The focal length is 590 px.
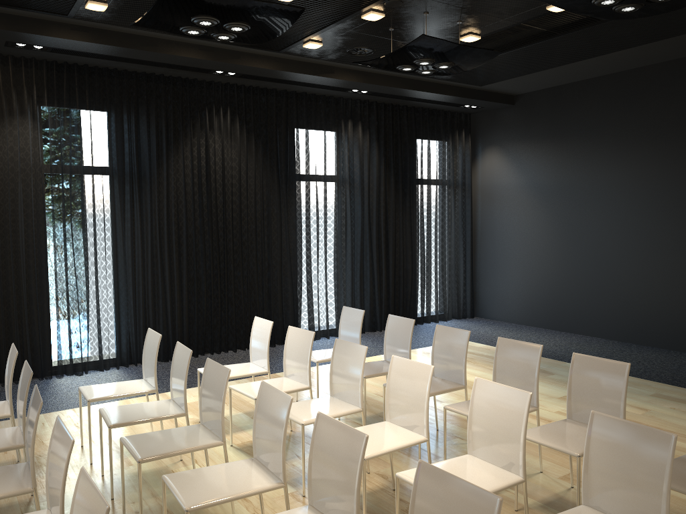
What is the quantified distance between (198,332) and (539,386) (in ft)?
13.6

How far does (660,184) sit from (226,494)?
7.03m

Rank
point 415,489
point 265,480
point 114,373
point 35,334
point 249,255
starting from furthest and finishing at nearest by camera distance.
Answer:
point 249,255
point 114,373
point 35,334
point 265,480
point 415,489

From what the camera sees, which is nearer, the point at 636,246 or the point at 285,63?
the point at 285,63

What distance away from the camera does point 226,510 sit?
11.6ft

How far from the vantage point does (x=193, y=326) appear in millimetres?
7433

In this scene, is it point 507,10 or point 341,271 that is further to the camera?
point 341,271

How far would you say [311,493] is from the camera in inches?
103

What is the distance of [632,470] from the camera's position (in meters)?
2.41

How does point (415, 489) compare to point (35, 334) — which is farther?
point (35, 334)

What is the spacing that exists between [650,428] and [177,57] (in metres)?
5.87

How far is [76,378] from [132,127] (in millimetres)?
2931

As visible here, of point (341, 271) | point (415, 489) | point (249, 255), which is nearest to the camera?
point (415, 489)

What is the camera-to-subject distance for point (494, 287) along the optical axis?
9.99 m

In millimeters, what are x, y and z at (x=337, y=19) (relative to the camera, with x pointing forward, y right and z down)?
(5812, -56, -2330)

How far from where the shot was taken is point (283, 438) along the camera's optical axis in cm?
284

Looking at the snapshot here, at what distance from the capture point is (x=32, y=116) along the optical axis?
637 cm

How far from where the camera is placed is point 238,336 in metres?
7.83

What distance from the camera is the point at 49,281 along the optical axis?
21.6ft

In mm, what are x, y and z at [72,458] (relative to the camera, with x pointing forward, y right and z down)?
(4342, -1981, 1476)

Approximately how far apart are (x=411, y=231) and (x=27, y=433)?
6853 mm

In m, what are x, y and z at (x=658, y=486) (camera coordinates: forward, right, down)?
(2.32, 1.23, 0.90)

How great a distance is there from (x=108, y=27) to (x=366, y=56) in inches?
113
